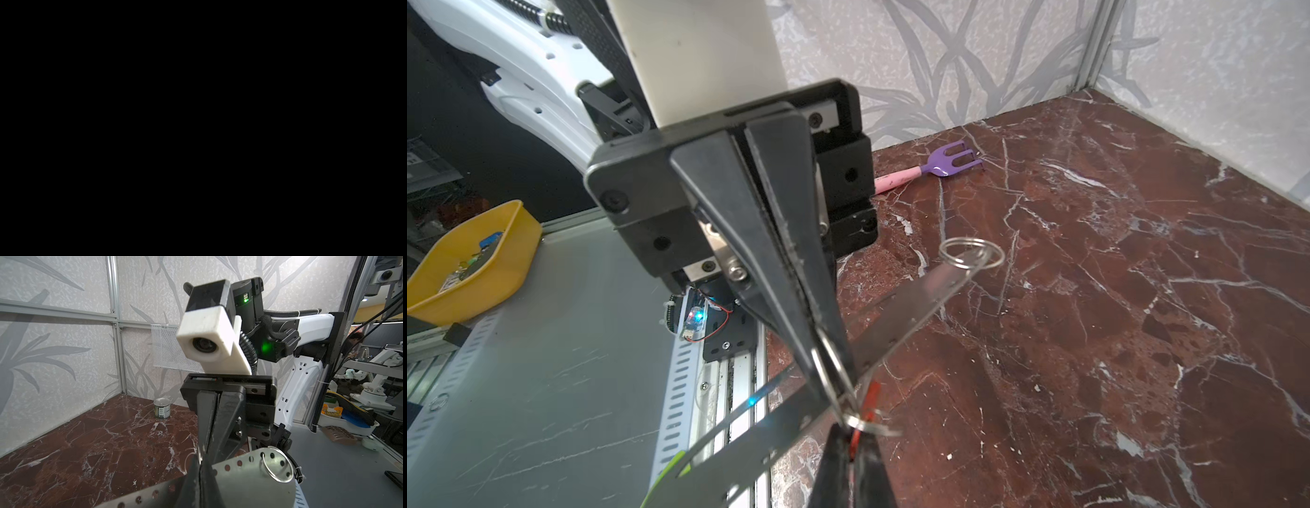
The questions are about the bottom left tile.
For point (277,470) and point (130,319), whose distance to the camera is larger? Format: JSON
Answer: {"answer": "point (130,319)"}
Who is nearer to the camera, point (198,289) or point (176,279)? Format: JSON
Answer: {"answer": "point (198,289)"}
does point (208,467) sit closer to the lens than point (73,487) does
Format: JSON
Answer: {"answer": true}
